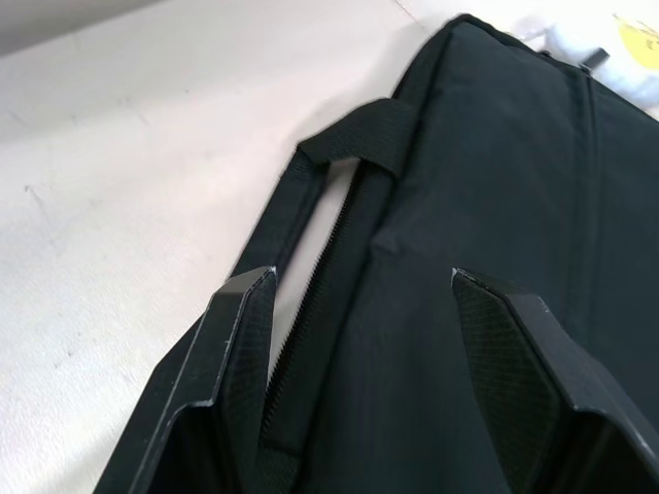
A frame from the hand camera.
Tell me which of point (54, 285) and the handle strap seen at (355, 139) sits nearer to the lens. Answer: point (54, 285)
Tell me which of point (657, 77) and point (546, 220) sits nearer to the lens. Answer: point (546, 220)
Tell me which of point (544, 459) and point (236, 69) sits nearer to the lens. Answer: point (544, 459)
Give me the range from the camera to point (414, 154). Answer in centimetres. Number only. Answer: 16.5
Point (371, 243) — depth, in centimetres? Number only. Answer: 14.6
